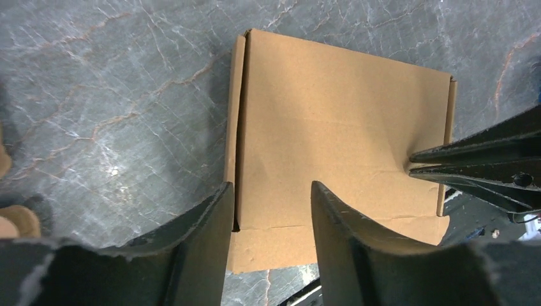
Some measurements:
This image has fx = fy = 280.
Operator: Figure out whether the cardboard at x=337, y=109 lies left or right of the hand. Reply in plain English.
Robot: The answer is right.
Operator: By how much should the gripper move forward to bring its tips level with the cardboard at x=337, y=109? Reply in plain English.
Robot: 74mm more.
